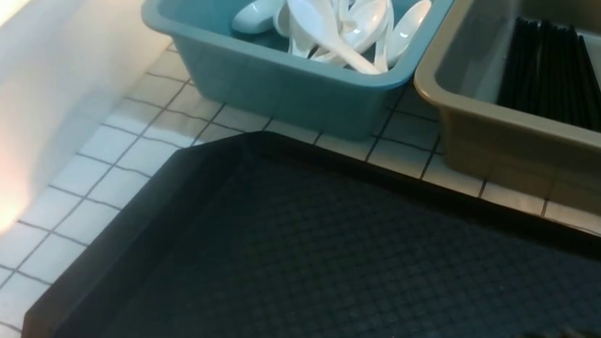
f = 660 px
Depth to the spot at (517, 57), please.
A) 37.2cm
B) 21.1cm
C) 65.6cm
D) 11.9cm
C
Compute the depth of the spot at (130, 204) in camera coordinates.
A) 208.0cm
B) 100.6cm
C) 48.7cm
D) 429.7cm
C
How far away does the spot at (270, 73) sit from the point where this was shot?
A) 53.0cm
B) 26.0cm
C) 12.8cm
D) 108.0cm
A
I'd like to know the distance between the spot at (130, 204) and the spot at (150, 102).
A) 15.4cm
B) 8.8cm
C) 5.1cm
A
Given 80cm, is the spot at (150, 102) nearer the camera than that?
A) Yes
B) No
A
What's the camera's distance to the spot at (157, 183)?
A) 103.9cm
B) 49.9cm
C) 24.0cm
B
